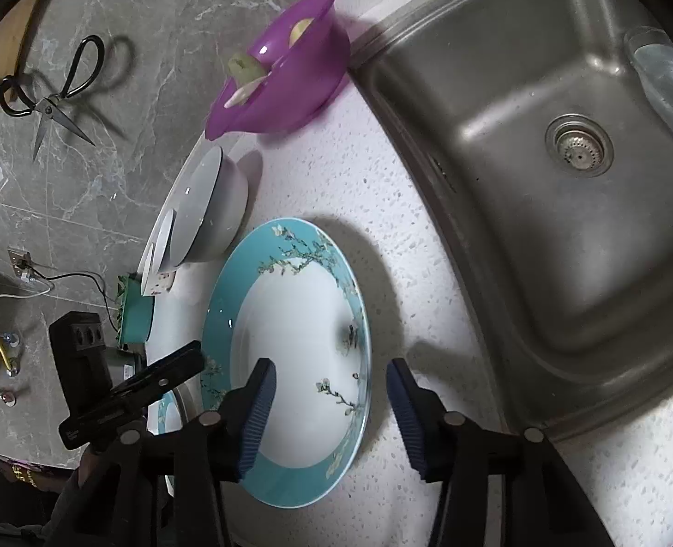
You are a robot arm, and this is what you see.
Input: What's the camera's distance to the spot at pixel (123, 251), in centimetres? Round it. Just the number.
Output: 56
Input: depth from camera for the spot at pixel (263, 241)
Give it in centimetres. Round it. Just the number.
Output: 21
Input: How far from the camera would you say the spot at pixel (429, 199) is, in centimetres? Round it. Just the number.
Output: 16
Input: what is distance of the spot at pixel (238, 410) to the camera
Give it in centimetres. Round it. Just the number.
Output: 8
